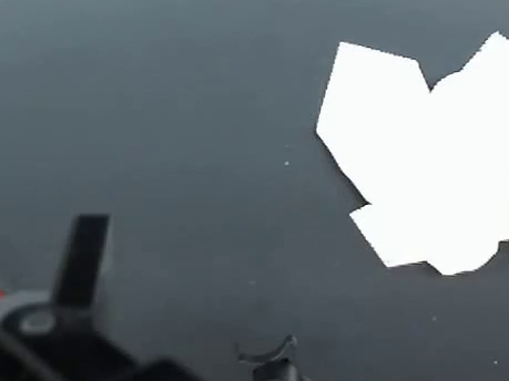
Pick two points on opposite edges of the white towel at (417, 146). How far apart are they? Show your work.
Actual span ~ 14.9 cm
Edges: (417, 63), (419, 263)
Span in the image = sqrt((419 - 417)**2 + (263 - 63)**2) = 200 px
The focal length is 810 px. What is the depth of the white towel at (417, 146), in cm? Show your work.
Distance from the camera = focal length * actual span / span in the image = 810 * 14.9 / 200 = 60.3 cm
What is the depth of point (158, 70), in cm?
61.2
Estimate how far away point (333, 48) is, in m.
0.596
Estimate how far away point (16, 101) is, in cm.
62.7
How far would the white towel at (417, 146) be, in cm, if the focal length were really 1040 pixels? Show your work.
Distance from the camera = focal length * actual span / span in the image = 1040 * 14.9 / 200 = 77.5 cm
